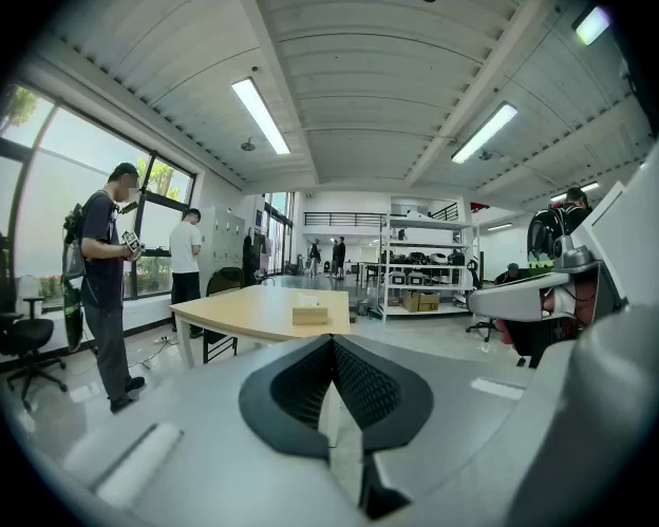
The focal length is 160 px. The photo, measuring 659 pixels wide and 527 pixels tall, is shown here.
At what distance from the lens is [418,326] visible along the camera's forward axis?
2.270m

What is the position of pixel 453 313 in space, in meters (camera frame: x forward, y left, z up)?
(2.668, -2.498, -1.020)

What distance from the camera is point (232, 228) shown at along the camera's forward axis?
260.1cm

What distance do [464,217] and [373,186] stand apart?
2.166 meters

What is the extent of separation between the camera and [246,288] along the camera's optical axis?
1379 mm

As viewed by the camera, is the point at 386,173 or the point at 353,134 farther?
the point at 386,173

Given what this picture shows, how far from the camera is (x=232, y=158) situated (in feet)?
7.549

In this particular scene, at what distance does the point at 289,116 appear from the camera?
1.362 metres

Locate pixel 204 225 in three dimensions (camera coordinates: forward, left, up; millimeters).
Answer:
(2119, 1987, 593)

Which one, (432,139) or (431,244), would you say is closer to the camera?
(432,139)

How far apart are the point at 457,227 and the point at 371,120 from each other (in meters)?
2.617

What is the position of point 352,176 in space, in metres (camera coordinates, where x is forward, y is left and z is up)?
(3.046, -0.471, 1.806)

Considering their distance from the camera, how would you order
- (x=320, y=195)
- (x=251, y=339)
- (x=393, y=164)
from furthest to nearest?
(x=320, y=195), (x=393, y=164), (x=251, y=339)

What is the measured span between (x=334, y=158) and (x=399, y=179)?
148.0cm

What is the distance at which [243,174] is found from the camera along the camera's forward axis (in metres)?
2.901

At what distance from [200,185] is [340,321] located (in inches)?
122.42

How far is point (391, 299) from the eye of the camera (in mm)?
2927

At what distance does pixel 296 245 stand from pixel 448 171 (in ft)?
15.657

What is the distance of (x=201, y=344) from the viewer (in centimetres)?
157.5

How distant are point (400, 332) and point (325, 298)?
1.616m

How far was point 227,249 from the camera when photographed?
8.242 ft

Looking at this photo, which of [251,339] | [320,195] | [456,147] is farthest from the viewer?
[320,195]

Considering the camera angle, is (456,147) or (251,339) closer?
(251,339)
